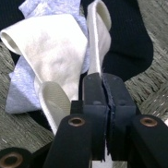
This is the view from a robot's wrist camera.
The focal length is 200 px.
Q: From the camera, how far is the surface at (x=6, y=140)? Reply in plain English.
A: Estimated at 8.1 in.
Q: So how far away from us is the surface at (x=6, y=41) in this picture? Reply in plain English.
A: Roughly 8.3 in.
Q: nearer the camera? the surface at (x=134, y=97) or the surface at (x=142, y=125)
Reply in plain English.
A: Looks like the surface at (x=142, y=125).
Q: How far is the surface at (x=23, y=145) from me, looking through this camera? Reply in plain English.
A: That's 9.2 in.
Q: Tell me the distance between the surface at (x=6, y=140) and the surface at (x=65, y=20). Reply in plain English.
A: About 5.7 in apart.
